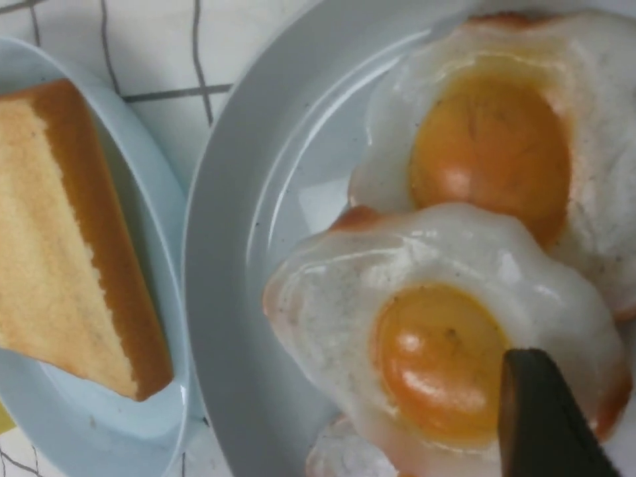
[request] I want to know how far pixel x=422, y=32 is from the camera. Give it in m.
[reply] 0.131m.
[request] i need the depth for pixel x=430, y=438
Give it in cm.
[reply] 14.2cm.
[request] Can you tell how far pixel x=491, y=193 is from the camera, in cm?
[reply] 12.2cm.
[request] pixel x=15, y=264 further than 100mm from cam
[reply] Yes.
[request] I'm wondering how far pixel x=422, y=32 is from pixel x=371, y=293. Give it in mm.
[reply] 60mm.
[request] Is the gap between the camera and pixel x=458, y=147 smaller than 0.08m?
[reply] No.
